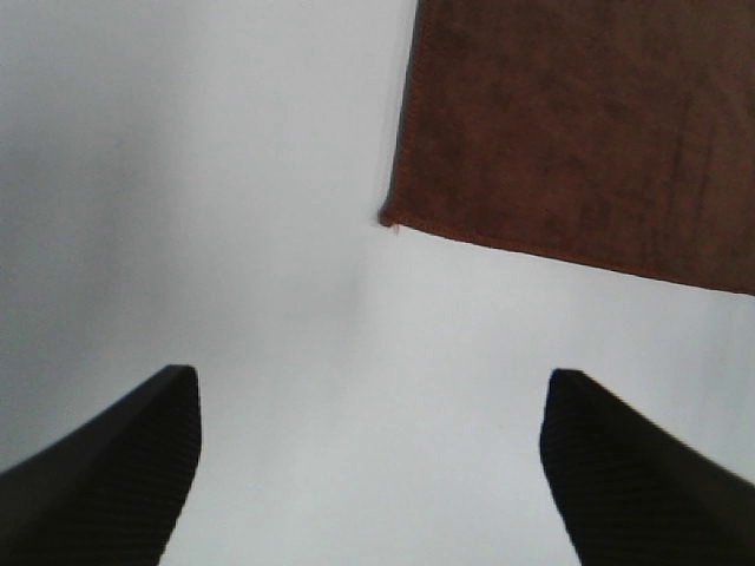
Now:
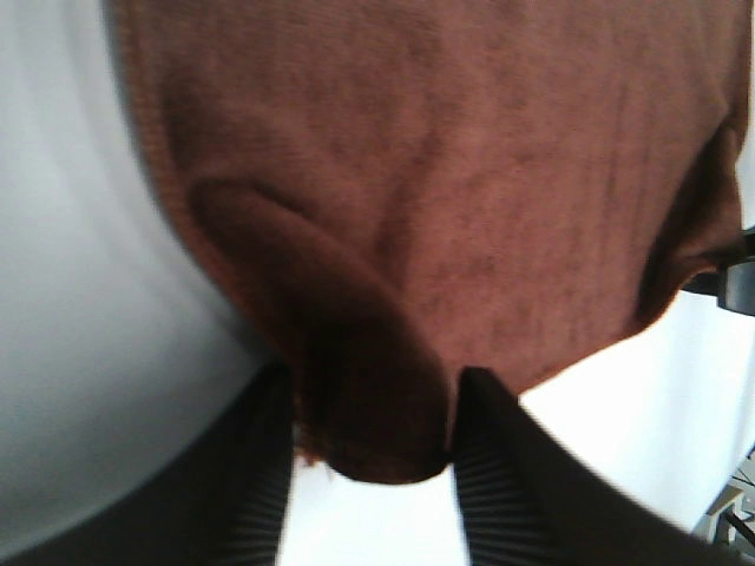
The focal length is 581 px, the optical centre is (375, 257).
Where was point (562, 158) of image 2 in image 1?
[638, 124]
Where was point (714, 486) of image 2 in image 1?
out of view
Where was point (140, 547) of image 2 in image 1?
on the gripper
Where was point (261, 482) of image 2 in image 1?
on the gripper
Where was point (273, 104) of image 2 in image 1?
[480, 30]
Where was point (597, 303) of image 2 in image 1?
[664, 244]
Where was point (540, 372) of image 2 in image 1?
[616, 268]
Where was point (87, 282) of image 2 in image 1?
[399, 78]
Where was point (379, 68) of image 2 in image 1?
[531, 30]
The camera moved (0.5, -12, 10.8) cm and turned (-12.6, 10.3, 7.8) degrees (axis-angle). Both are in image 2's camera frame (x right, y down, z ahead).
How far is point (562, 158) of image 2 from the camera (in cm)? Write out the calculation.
Same point in image 1: (638, 124)
Lens distortion: small
Corrected for the turn = (638, 124) rotated by (12.6, -10.3, -7.8) degrees = (507, -36)
Parallax in y = -36 - 158 = -194 px
Pixels from centre = -36 - 257 = -293 px
Depth = (focal length * move down - pixels from centre * move ahead) / parallax = (581 * (-12) - (-293) * 10.8) / (-194) = (-6972 - (-3164.4)) / (-194) = -3807.6 / (-194) = 19.6 cm
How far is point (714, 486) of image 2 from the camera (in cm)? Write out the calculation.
Same point in image 1: out of view, so can't triangulate
Depth by eye: about 45.6 cm
